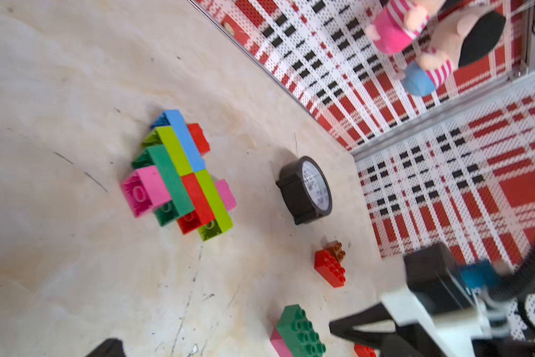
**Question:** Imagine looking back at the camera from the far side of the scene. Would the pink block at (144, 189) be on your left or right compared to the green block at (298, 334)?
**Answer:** Right.

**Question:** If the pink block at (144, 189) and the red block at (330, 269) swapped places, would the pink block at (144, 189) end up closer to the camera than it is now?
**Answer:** No.

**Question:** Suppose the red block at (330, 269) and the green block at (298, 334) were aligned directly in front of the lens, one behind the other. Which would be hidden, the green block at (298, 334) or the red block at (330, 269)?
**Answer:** The red block.

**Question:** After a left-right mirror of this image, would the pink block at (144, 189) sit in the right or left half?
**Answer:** Right.

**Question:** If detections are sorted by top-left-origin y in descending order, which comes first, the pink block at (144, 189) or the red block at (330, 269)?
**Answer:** The red block.

